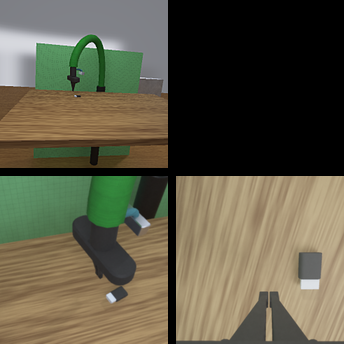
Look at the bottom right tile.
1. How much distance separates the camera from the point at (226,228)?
Along the camera's viewing axis, the point at (226,228) is 6.2 in out.
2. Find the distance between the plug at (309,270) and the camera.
The depth of the plug at (309,270) is 5.8 in.
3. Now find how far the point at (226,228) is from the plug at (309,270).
Measured point to point, the plug at (309,270) and the point at (226,228) are 4.2 in apart.
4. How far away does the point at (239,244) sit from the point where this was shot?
The camera is separated from the point at (239,244) by 6.3 in.
